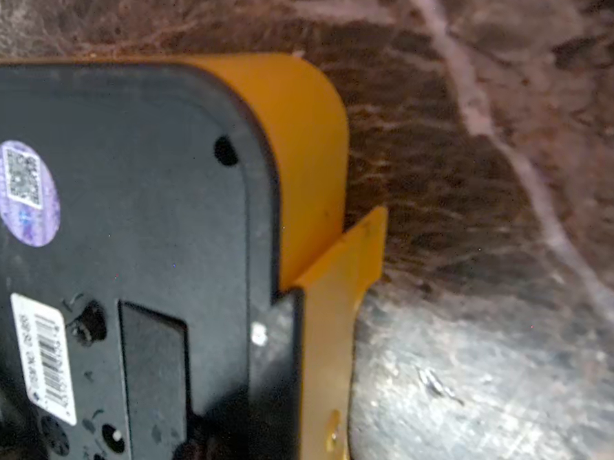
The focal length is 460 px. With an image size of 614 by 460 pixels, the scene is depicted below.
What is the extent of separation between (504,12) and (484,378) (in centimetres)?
6.9

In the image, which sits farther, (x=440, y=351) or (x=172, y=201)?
(x=440, y=351)

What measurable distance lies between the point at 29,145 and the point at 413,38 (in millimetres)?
79

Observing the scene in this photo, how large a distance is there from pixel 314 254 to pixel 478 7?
0.165 feet

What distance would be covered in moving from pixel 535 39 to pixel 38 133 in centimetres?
9.3

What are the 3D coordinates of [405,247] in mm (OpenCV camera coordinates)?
(20, 3, 108)

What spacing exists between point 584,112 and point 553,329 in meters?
0.04

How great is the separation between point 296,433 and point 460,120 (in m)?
0.06

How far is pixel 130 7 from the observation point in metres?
0.11

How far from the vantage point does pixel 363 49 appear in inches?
3.79

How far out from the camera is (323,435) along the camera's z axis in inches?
3.64

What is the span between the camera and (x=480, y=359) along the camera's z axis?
0.364 feet

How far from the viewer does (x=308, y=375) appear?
0.08 meters

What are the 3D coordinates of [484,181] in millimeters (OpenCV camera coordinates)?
(32, -9, 98)

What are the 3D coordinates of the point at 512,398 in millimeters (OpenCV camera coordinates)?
(41, 32, 112)

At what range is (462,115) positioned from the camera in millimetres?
95

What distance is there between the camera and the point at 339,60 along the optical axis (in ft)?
0.32

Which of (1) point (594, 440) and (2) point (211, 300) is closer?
(2) point (211, 300)

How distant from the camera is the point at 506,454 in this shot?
0.12 meters

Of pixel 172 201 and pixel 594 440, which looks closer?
pixel 172 201

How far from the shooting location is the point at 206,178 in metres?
0.07
